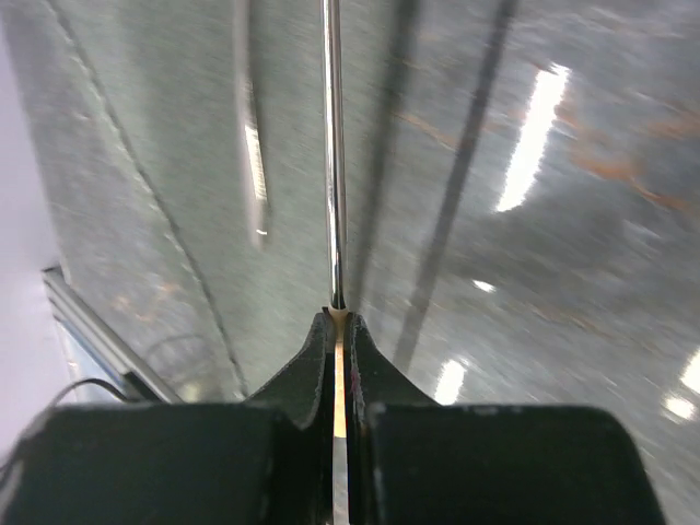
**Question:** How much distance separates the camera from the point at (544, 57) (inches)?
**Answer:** I'd estimate 4.6 in.

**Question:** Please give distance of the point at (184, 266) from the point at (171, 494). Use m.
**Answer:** Roughly 0.281 m.

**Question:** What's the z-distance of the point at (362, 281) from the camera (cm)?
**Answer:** I'd say 19.1 cm.

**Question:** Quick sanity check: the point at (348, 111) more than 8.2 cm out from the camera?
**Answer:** Yes.

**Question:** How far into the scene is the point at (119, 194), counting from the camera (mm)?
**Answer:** It's roughly 322 mm from the lens.

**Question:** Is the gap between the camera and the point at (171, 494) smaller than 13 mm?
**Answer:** No.

